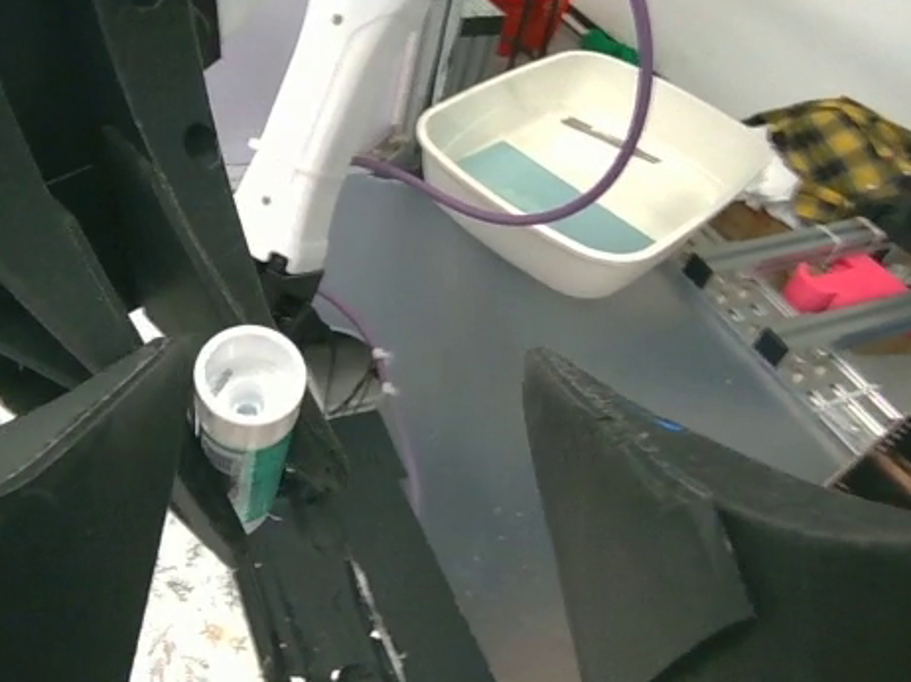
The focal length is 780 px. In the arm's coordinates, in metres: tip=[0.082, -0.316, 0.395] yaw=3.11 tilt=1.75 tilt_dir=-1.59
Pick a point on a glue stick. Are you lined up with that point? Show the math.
Glue stick: pixel (249, 371)
Spot straight below the gripper: (339, 443)
Error right in the image ~ -0.020 m
Error up in the image ~ -0.007 m (as if seen from straight overhead; perspective puts the point's pixel above the landing spot)
Image right, in the arm's axes = (cos(yaw), sin(yaw)) = (cos(3.11), sin(3.11)) = (-1.000, 0.032)
Image up, in the arm's axes = (-sin(yaw), cos(yaw)) = (-0.032, -1.000)
Move = error right * image right + error up * image up = -0.020 * (-1.000, 0.032) + (-0.007) * (-0.032, -1.000) = (0.020, 0.006) m
New position = tip + move = (0.082, -0.316) + (0.020, 0.006) = (0.102, -0.310) m
Length of the move = sqrt(0.020**2 + 0.006**2) = 0.021 m
Lined up (within 0.02 m)? 0.021 >= 0.02, so no
